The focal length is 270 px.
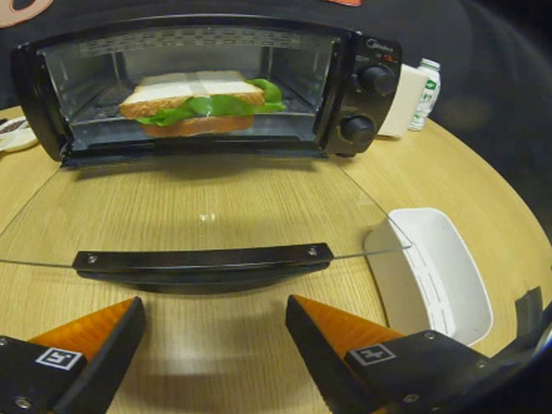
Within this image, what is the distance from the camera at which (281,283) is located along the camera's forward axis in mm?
203

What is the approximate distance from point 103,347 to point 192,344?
90mm

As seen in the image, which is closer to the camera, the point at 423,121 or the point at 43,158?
the point at 43,158

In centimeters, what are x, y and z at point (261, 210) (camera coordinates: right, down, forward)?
(-1.4, 0.4, 26.0)

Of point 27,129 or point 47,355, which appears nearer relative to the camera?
point 47,355

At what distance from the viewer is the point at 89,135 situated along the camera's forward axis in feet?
0.835

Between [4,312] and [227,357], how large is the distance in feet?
0.648

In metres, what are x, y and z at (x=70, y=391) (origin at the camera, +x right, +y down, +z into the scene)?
(-0.055, 0.064, 0.044)

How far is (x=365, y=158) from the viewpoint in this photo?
0.365 meters

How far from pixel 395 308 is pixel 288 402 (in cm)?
10.6

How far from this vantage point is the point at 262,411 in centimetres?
12.8

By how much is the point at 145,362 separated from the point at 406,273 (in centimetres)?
19.0

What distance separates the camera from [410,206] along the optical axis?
0.304 m

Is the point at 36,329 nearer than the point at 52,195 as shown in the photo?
Yes

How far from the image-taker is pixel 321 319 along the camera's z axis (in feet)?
0.398

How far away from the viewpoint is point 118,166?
0.277 meters

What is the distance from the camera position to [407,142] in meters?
0.437
